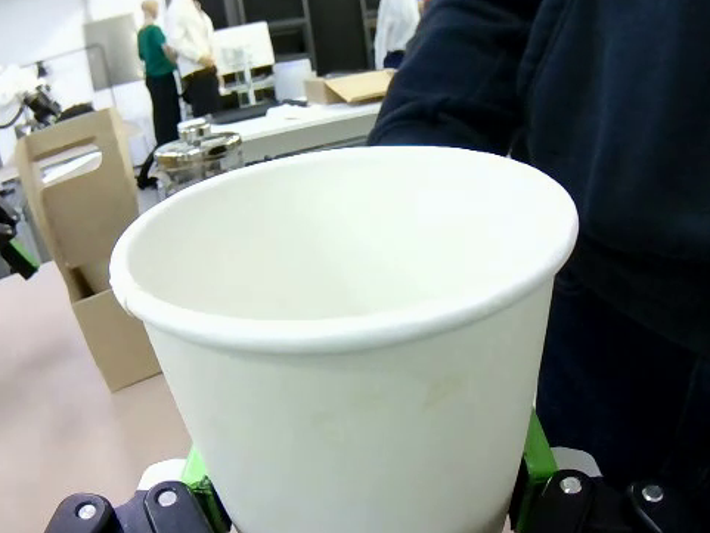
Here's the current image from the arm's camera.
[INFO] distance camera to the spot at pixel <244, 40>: 4637mm
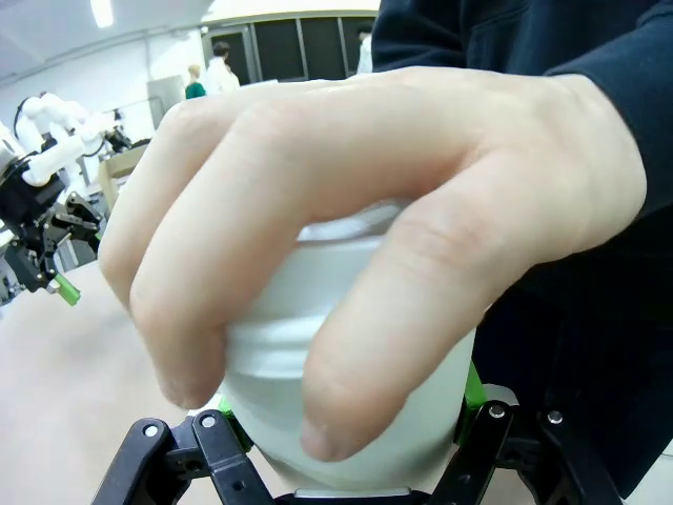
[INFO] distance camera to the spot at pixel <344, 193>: 67mm
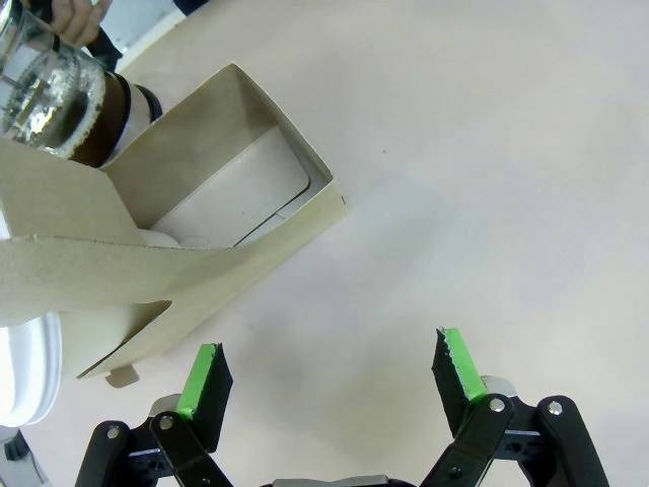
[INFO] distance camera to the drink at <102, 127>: 210mm
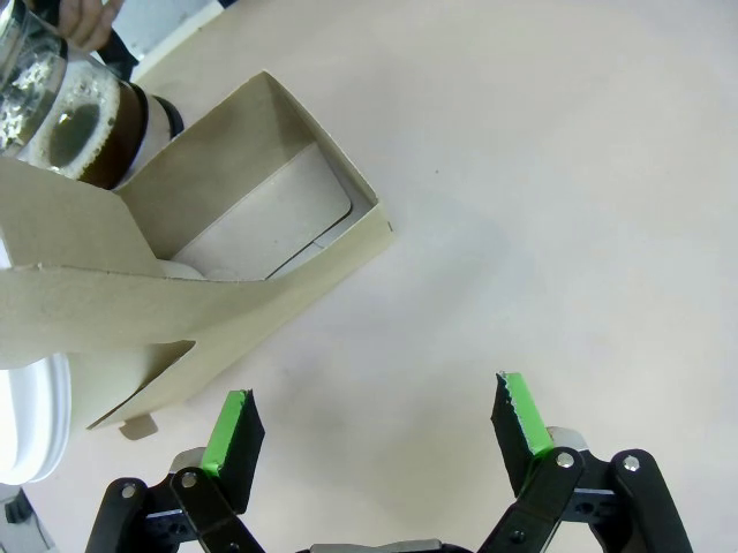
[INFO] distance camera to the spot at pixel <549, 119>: 238mm
